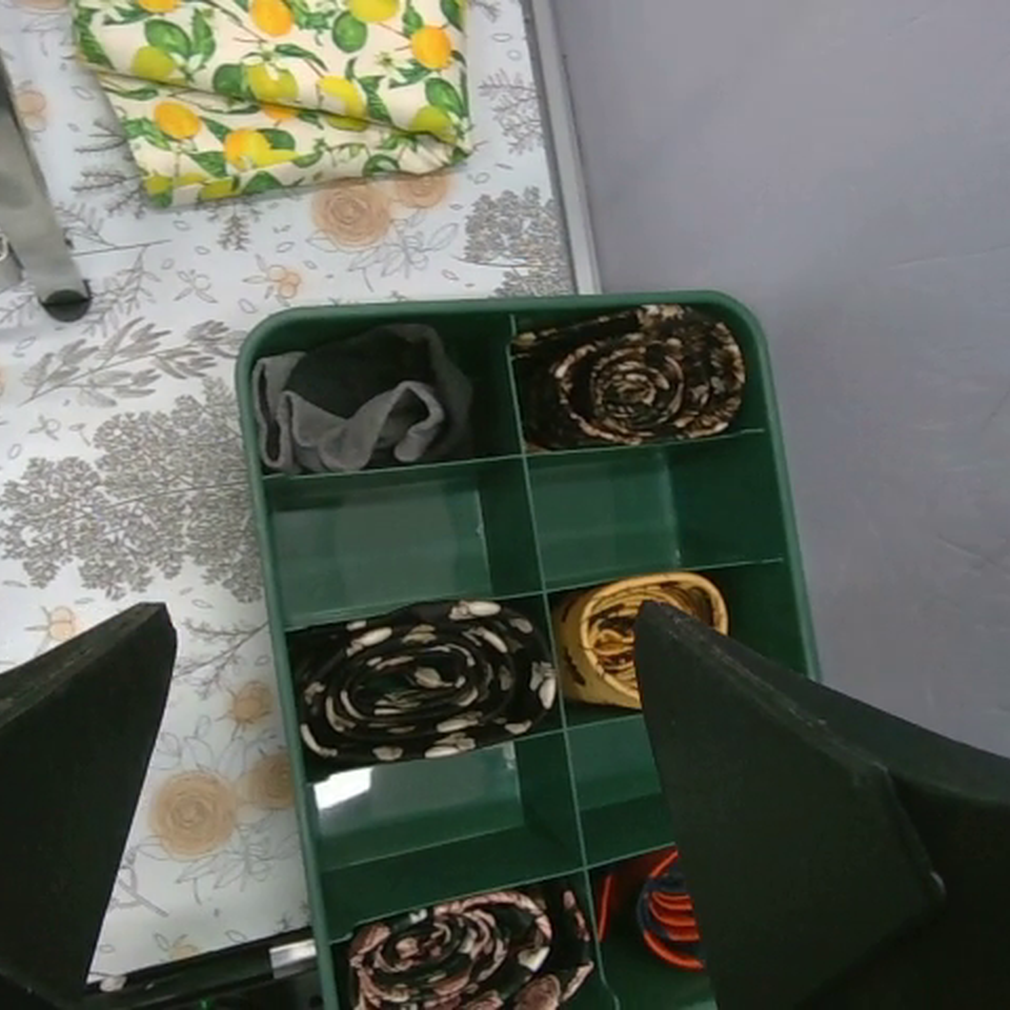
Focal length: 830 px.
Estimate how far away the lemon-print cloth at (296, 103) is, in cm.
39.2
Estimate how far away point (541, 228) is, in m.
0.44
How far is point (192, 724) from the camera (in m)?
0.38
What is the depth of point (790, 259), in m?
0.35
